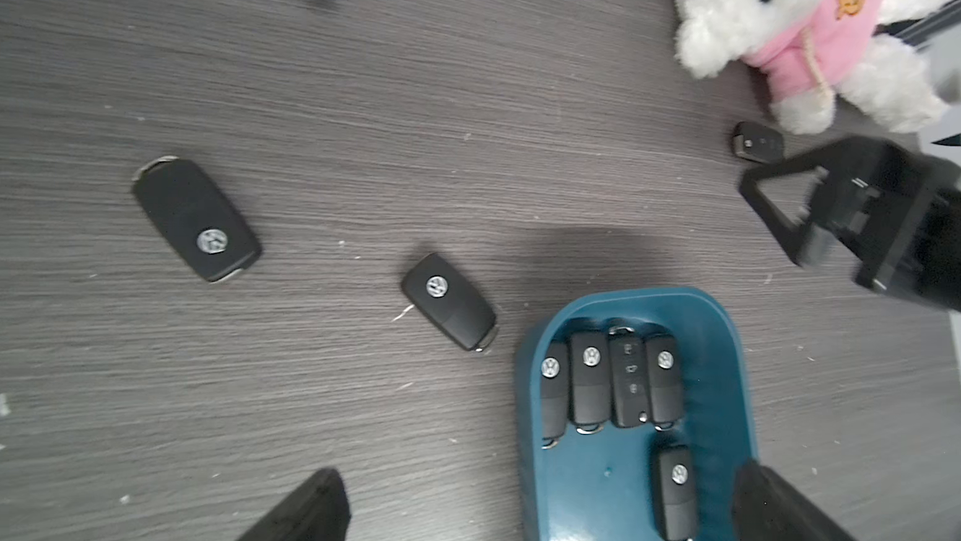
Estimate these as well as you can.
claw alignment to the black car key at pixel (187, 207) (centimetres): left 18.6, up 1.0
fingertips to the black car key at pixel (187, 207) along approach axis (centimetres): 14.9
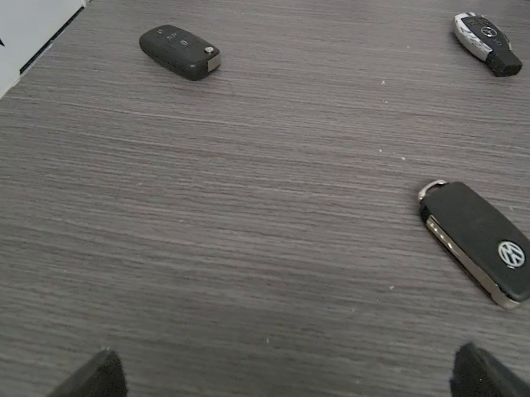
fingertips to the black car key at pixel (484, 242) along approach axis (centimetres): 8.2
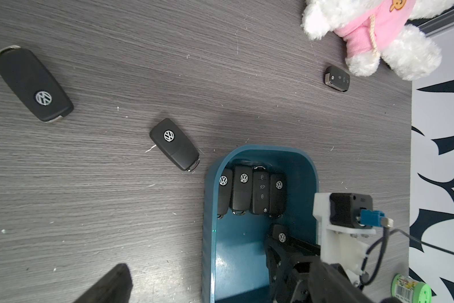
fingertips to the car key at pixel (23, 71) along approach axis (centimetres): 13.8
